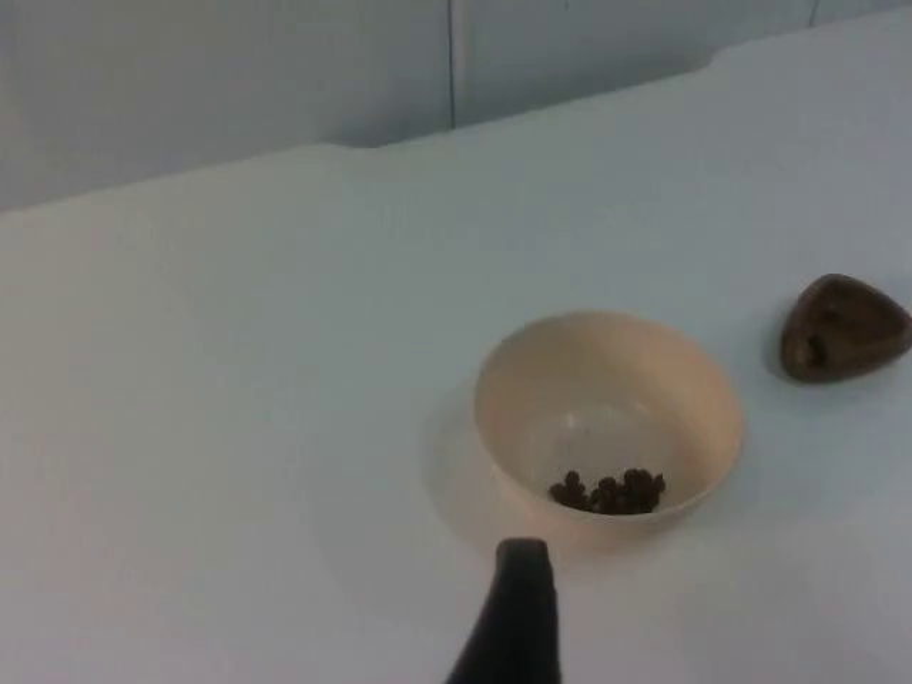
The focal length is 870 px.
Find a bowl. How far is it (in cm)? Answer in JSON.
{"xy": [596, 395], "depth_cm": 54.1}
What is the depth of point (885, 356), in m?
0.572
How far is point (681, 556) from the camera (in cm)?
48.7
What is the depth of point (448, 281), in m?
0.647
